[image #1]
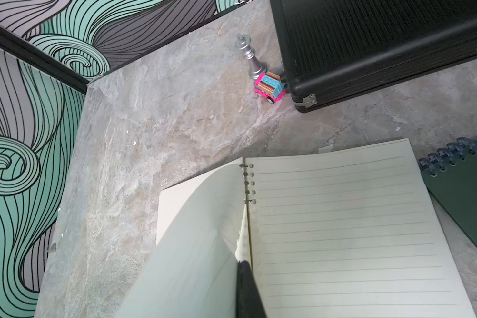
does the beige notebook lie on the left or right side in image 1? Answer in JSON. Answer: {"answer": "right"}
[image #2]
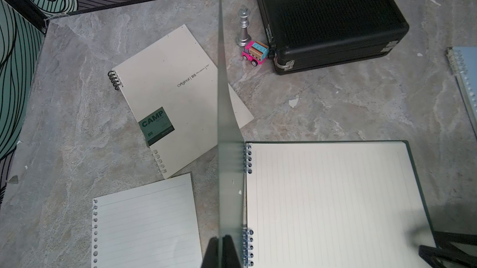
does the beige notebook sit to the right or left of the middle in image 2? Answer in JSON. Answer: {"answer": "left"}
